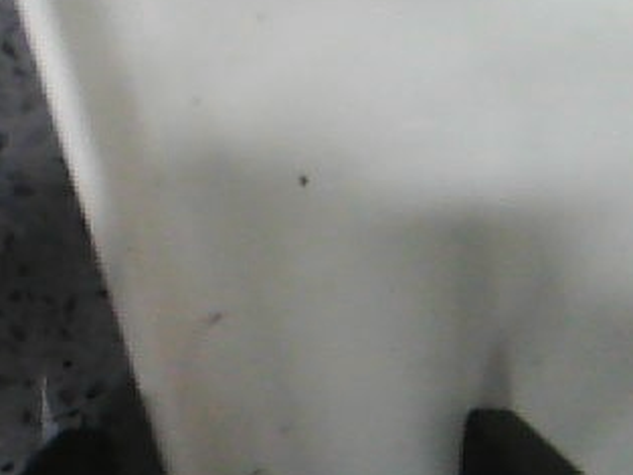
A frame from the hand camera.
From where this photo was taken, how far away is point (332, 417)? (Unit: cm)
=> approx. 12.5 centimeters
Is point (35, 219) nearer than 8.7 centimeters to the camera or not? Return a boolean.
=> false
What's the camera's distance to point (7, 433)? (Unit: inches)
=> approx. 5.1 inches
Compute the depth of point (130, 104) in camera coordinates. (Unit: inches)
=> approx. 4.4 inches
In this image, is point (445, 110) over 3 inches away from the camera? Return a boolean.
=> true
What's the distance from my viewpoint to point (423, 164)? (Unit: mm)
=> approx. 119 millimeters
